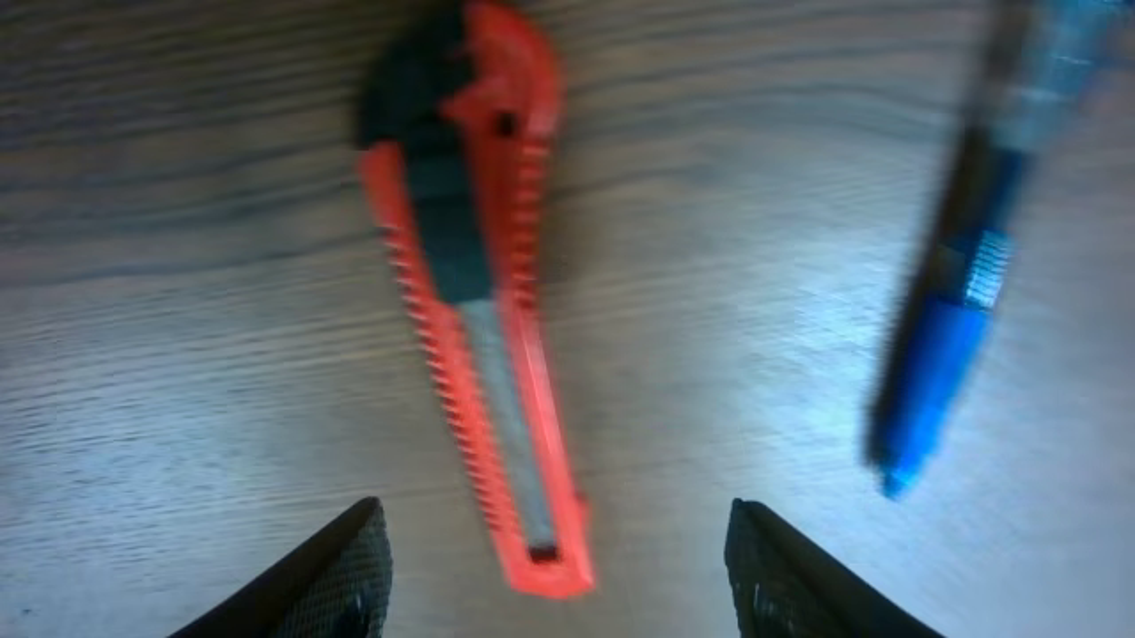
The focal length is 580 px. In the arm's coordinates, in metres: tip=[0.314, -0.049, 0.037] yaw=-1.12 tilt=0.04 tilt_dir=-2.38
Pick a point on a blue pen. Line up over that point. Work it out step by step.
Blue pen: pixel (1031, 91)
Where the gripper would land: (560, 371)
Gap right in the picture ≈ 0.089 m
Gap up in the picture ≈ 0.064 m
Picture right, in the arm's axes = (cos(yaw), sin(yaw)) = (cos(-1.12), sin(-1.12)) = (0.436, -0.900)
Picture up, in the arm's axes = (-sin(yaw), cos(yaw)) = (0.900, 0.436)
Move = gap right × picture right + gap up × picture up = 0.089 × (0.436, -0.900) + 0.064 × (0.900, 0.436) = (0.096, -0.052) m
Target = tip + move = (0.314, -0.049) + (0.096, -0.052) = (0.410, -0.101) m
Length of the move = √(0.096² + (-0.052)²) = 0.109 m
Already lined up (within 0.02 m)? 0.109 ≥ 0.02, so no
